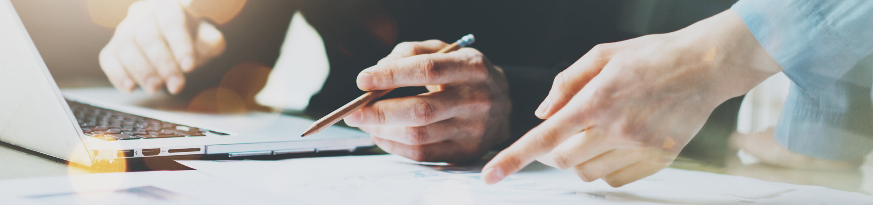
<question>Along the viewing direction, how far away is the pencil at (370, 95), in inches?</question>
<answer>about 15.4 in</answer>
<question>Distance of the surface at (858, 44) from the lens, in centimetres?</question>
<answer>about 28.9 cm</answer>
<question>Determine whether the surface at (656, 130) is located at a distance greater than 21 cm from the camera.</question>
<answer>yes</answer>
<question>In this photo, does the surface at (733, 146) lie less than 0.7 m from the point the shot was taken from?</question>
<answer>yes</answer>
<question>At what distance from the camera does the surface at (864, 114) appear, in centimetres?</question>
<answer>about 34.7 cm</answer>
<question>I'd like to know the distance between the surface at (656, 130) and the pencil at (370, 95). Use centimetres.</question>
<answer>about 20.6 cm</answer>
